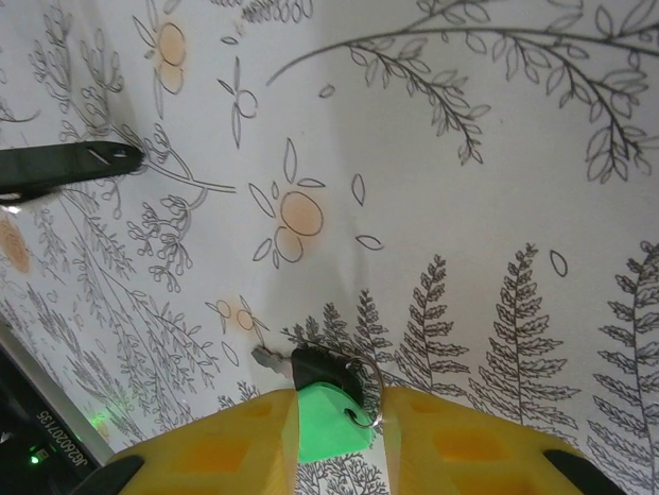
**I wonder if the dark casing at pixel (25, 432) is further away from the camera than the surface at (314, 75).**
Yes

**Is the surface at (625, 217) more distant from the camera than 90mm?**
No

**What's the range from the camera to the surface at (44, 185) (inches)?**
Somewhere near 4.5in.

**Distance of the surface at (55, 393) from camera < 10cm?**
No

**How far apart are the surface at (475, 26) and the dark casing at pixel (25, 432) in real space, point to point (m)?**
Just about 0.310m.

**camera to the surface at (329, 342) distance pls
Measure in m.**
Maybe 0.112m.

